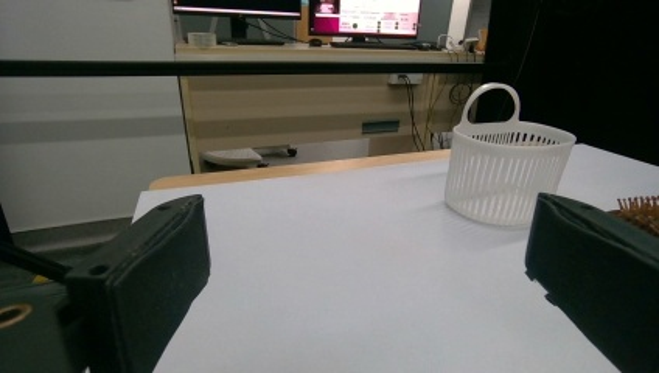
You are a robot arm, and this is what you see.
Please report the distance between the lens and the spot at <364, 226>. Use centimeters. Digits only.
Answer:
36.7
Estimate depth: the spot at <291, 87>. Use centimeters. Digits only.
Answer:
146.7
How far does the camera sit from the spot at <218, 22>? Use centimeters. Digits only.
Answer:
190.1
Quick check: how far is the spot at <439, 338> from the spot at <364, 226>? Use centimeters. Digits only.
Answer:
15.3
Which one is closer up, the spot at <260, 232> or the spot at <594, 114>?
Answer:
spot at <260, 232>
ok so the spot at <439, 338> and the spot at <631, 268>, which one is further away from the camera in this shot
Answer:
spot at <439, 338>
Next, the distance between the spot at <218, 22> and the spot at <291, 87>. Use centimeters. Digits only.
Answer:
80.9
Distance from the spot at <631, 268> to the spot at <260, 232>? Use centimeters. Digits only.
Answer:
31.5
